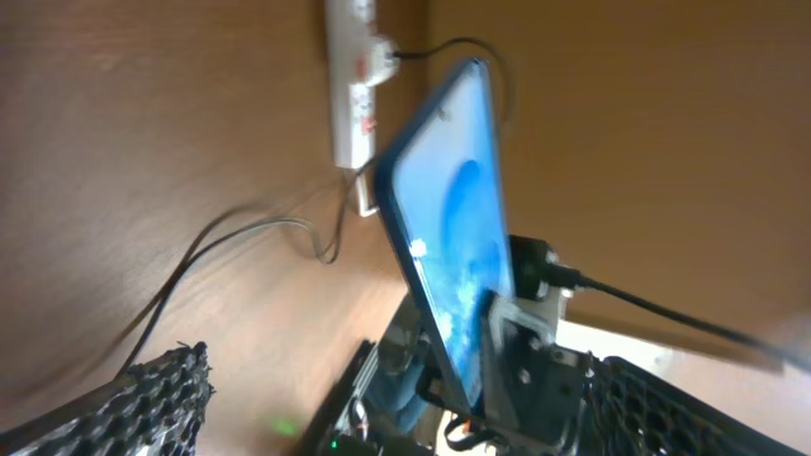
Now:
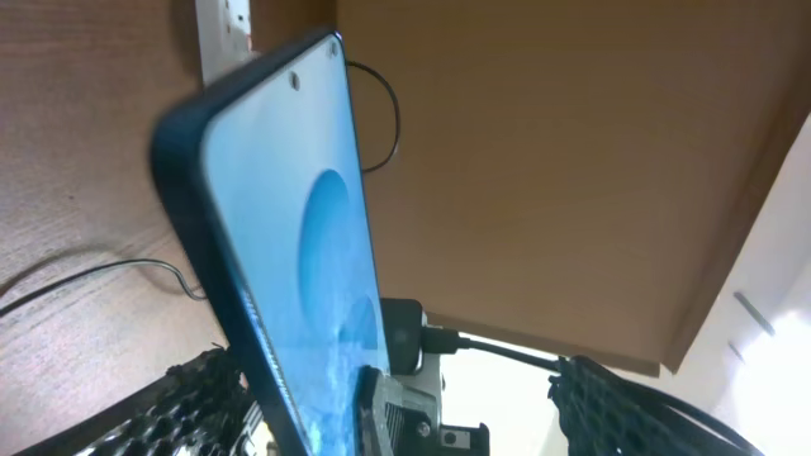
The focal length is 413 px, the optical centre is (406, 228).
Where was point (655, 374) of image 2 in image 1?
[778, 371]
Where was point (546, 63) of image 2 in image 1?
[648, 35]
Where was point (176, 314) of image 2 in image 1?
[306, 277]
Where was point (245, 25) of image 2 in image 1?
[363, 13]
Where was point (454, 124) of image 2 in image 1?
[547, 105]
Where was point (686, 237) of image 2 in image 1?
out of view
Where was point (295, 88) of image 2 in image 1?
moved
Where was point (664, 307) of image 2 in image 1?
[790, 294]
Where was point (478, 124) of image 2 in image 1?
[573, 104]
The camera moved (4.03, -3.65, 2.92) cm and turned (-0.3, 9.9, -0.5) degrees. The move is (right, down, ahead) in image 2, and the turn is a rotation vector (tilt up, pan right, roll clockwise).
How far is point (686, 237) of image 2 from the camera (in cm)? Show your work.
Match in image 1: out of view, so can't triangulate
Depth: about 74.2 cm
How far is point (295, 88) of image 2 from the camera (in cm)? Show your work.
Match in image 1: it moved, so can't triangulate
Depth: about 7.7 cm
